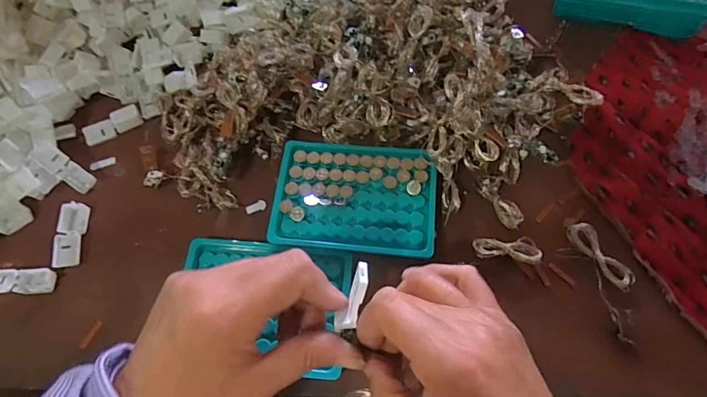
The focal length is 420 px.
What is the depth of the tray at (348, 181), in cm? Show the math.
Endpoints: (274, 190), (436, 205)
True size ≈ 13.7 cm
Size in the image = √((436 − 274)² + (205 − 190)²) = 163 px
Depth = focal length × true size / size in the image = 420 × 13.7 / 163 = 35.3 cm
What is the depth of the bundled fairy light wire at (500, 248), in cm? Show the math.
Endpoints: (471, 244), (542, 252)
True size ≈ 5.7 cm
Size in the image = √((542 − 471)² + (252 − 244)²) = 71 px
Depth = focal length × true size / size in the image = 420 × 5.7 / 71 = 33.7 cm
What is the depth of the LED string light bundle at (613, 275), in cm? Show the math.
Endpoints: (569, 219), (634, 345)
True size ≈ 10.8 cm
Size in the image = √((634 − 569)² + (345 − 219)²) = 142 px
Depth = focal length × true size / size in the image = 420 × 10.8 / 142 = 31.9 cm
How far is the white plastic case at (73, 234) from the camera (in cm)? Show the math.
Endpoints: (77, 201), (62, 268)
True size ≈ 5.8 cm
Size in the image = √((77 − 62)² + (268 − 201)²) = 69 px
Depth = focal length × true size / size in the image = 420 × 5.8 / 69 = 35.3 cm
